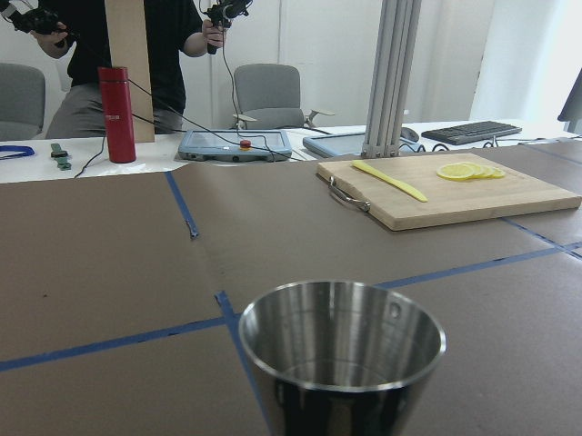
What's the range from the camera to the spot at column 201, row 366?
1: 442mm 2: 302mm 3: 647mm 4: 207mm
Answer: 2
What's the range from the camera to the spot at column 293, row 272?
1: 779mm 2: 425mm
Answer: 2
What's the range from the camera to the spot at column 247, row 215?
1: 545mm 2: 200mm 3: 899mm 4: 330mm
Answer: 1
What's the range from the camera to the spot at column 118, row 73?
1: 965mm 2: 4995mm 3: 2888mm 4: 1670mm
Answer: 1
What's the range from the camera to the spot at column 556, row 154?
1: 913mm 2: 460mm 3: 1811mm 4: 232mm
Answer: 1
What's the range from the camera to the spot at column 545, row 277?
1: 437mm 2: 1200mm 3: 724mm
Answer: 1
Work out how far the spot at column 477, row 123 is from the camera's viewpoint.
1: 1101mm 2: 737mm 3: 1644mm
Answer: 3
Estimate the true distance between the spot at column 201, row 366 and the spot at column 545, row 277.
1: 357mm 2: 217mm
Answer: 1
